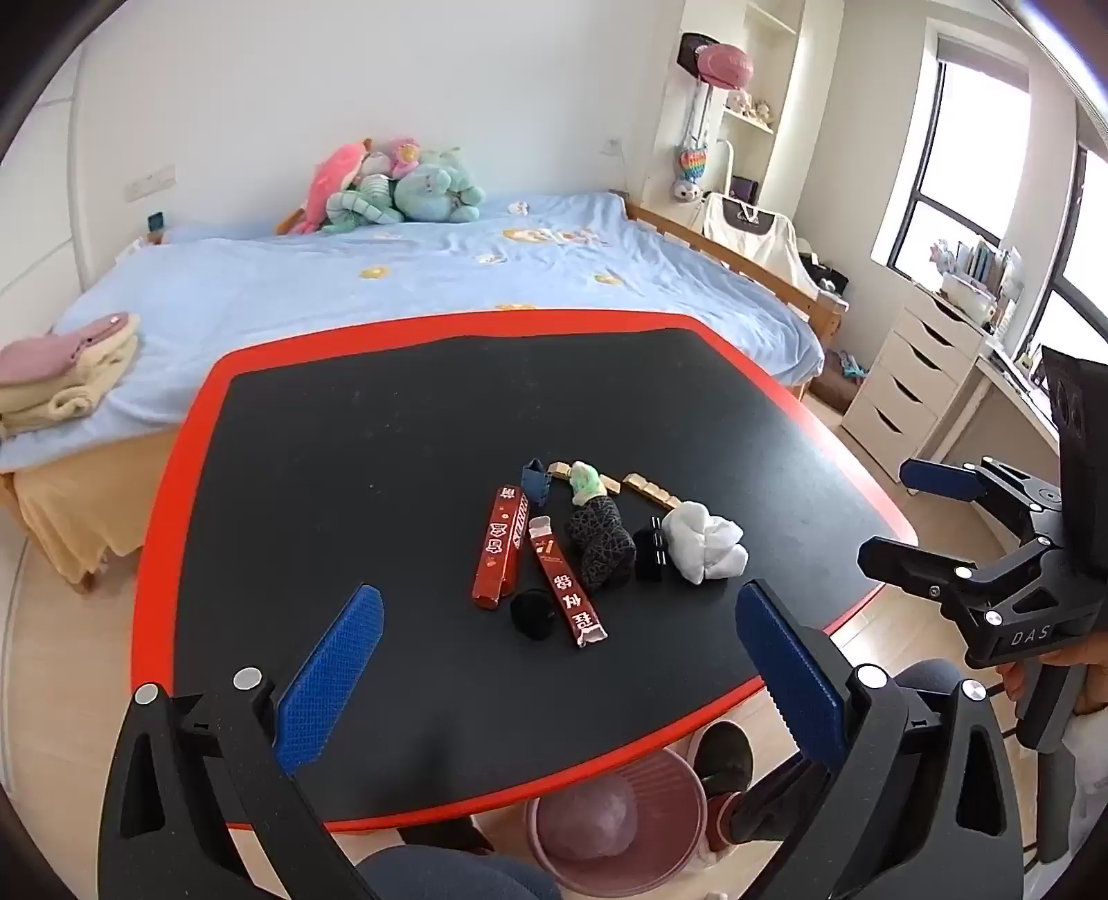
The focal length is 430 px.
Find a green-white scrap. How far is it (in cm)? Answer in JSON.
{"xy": [586, 481], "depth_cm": 31.9}
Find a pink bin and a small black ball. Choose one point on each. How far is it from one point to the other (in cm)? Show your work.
Pink bin: pixel (616, 821), depth ≈ 47.7 cm
Small black ball: pixel (532, 612), depth ≈ 24.0 cm
Difference across the image ≈ 46.1 cm
Depth difference = 47.7 - 24.0 = 23.7 cm
Distance = sqrt(difference across the image^2 + depth difference^2) = sqrt(46.1^2 + 23.7^2) = 51.8 cm
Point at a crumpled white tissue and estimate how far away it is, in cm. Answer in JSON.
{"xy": [706, 543], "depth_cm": 27.9}
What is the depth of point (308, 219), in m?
1.030
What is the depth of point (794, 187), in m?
1.576
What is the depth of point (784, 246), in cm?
147.6
